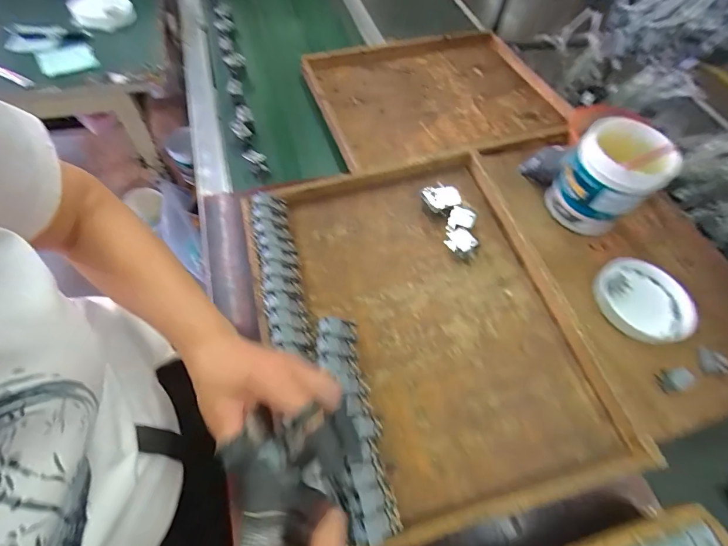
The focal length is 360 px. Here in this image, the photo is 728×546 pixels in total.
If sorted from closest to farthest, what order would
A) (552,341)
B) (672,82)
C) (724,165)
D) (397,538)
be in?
(397,538), (552,341), (724,165), (672,82)

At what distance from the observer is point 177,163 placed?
1.051m

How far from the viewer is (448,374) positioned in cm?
46.3

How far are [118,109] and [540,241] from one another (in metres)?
0.864

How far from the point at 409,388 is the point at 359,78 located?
67.3 centimetres

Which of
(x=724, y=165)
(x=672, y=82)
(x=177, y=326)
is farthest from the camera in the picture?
(x=672, y=82)

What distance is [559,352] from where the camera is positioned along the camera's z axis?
456 mm

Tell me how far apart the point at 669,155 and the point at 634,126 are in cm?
7.2

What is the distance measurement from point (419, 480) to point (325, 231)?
1.197 ft

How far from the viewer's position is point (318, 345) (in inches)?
16.96

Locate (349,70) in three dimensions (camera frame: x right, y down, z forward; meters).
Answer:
(-0.032, -0.453, 0.799)

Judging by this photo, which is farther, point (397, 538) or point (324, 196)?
point (324, 196)

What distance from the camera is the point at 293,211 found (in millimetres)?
594

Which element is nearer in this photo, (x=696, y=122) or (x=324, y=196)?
(x=324, y=196)

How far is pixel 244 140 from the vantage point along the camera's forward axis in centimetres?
67.5

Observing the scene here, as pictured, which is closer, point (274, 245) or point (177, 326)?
point (177, 326)

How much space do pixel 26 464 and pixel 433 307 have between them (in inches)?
16.67

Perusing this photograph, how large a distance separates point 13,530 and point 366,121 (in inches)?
28.85

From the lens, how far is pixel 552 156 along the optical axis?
0.595 metres

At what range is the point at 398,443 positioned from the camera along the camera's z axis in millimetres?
429

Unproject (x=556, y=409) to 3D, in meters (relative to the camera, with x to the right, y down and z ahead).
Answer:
(0.232, 0.164, 0.431)

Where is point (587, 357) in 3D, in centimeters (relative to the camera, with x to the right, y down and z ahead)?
(27.3, 10.4, 43.7)

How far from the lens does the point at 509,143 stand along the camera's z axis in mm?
677
